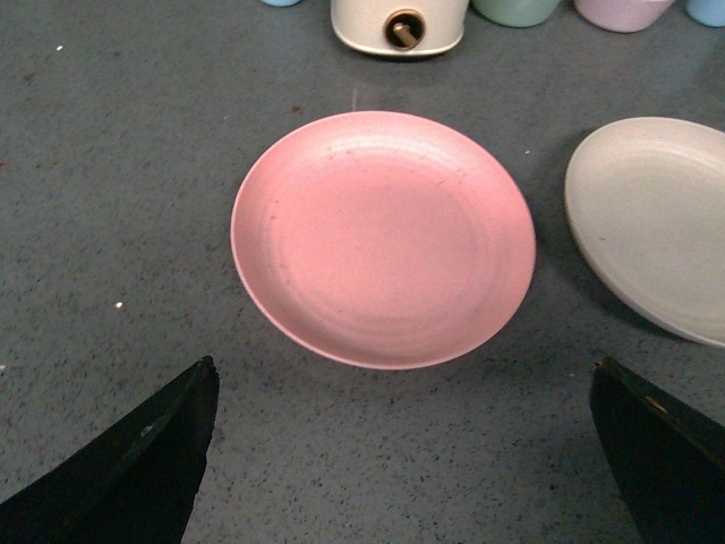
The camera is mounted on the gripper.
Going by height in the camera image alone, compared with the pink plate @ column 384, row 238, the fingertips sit lower.
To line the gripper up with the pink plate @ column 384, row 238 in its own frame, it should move 0.9 cm right and 8.2 cm down.
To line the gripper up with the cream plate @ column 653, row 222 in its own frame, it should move 23.4 cm right and 7.7 cm down.
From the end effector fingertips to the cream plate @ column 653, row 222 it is 36.4 cm.
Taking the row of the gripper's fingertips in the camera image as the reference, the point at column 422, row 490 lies below it.
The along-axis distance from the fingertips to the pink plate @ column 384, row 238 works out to 24.8 cm.
